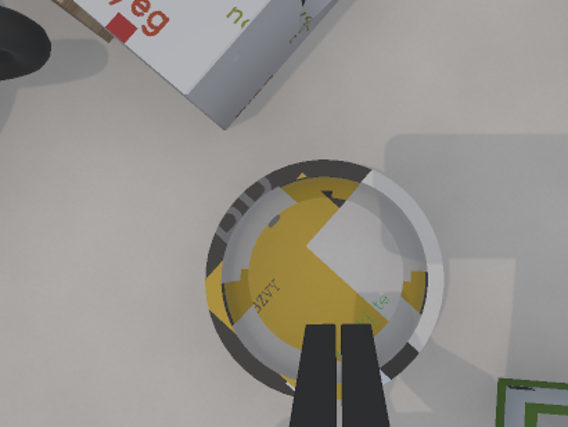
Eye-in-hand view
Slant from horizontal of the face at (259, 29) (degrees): 90
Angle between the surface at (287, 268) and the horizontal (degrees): 0
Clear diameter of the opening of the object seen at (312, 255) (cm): 5
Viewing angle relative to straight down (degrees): 5
